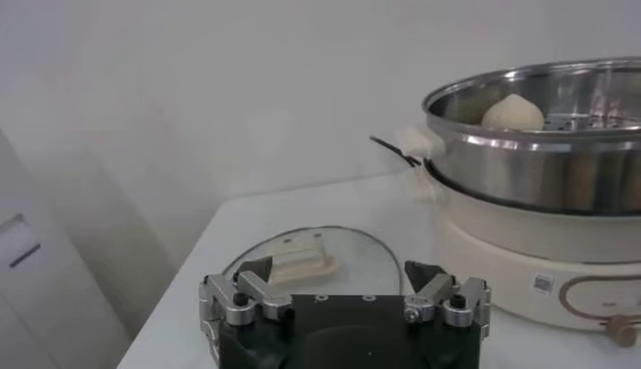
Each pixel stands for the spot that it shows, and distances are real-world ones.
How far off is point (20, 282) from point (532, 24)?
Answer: 104.4 cm
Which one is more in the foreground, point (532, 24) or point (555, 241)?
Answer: Point (555, 241)
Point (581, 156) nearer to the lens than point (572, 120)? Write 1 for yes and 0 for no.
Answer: 1
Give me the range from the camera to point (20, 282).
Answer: 60.1 cm
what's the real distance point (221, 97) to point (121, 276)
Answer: 60.0 cm
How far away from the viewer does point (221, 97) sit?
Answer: 67.2 cm
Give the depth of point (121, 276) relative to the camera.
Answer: 90.4 cm
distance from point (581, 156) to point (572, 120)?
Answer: 24.5 cm
